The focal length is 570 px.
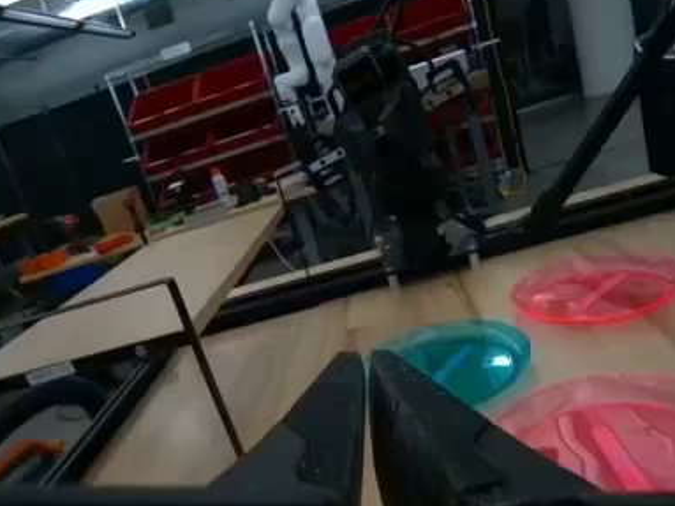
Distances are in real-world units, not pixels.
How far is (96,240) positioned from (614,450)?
324.0 centimetres

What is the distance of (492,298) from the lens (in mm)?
629

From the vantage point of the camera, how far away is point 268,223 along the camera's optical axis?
63.0cm

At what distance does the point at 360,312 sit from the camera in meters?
0.705

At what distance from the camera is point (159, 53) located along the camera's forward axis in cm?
453.1

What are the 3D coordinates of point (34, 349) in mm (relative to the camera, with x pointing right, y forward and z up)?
(-228, 418, -73)

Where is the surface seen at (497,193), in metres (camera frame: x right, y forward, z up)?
(0.892, 3.230, 0.331)

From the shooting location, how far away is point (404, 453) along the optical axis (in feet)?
0.265

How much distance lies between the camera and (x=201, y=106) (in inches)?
149.30

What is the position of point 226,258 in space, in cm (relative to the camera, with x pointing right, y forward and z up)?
(-10.3, 52.7, -0.5)

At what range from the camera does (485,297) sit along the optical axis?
639 mm

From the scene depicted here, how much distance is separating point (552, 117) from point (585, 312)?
5022 millimetres

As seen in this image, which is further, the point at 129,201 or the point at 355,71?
the point at 129,201

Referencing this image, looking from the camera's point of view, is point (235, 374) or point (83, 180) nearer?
point (235, 374)

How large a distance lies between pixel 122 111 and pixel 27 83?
992 mm

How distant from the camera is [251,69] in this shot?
3904 mm

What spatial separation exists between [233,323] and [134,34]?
4368mm

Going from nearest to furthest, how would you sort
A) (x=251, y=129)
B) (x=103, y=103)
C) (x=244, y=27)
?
(x=251, y=129) → (x=103, y=103) → (x=244, y=27)

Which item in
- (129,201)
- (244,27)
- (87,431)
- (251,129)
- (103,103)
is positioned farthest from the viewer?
(244,27)

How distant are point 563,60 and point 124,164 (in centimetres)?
365.8

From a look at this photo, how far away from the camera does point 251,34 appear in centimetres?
459.2

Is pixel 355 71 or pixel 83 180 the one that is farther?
pixel 83 180
